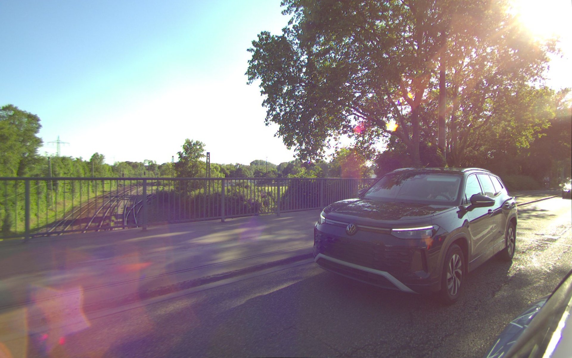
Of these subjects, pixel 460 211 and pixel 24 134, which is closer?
pixel 460 211

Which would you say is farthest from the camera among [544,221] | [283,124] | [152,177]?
[283,124]

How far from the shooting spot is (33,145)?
5497cm

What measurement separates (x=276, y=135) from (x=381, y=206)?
1382cm

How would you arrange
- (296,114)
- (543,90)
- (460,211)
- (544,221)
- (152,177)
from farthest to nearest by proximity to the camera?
(543,90) > (296,114) > (544,221) > (152,177) > (460,211)

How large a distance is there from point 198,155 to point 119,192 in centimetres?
5525

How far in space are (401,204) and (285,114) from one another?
1371 centimetres

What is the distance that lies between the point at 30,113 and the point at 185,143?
88.4ft

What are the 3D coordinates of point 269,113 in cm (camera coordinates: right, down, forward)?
(-72, -344, 1712)

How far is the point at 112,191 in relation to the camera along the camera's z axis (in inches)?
250

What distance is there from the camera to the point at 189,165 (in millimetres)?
59975

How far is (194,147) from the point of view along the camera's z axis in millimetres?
61179

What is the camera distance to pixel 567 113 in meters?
40.4

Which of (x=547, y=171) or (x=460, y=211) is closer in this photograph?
(x=460, y=211)

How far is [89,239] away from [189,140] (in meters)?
29.2

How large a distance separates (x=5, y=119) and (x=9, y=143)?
25.4 feet

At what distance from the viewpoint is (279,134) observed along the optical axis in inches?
689

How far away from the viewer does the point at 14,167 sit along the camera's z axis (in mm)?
52689

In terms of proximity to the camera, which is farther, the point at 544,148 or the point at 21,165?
the point at 21,165

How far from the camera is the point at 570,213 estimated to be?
39.2ft

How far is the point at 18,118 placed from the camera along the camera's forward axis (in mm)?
49426

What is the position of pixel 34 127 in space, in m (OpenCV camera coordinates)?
(-43.57, -8.15, 52.05)

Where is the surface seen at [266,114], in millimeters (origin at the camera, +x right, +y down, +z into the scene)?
(-922, -3403, 17137)
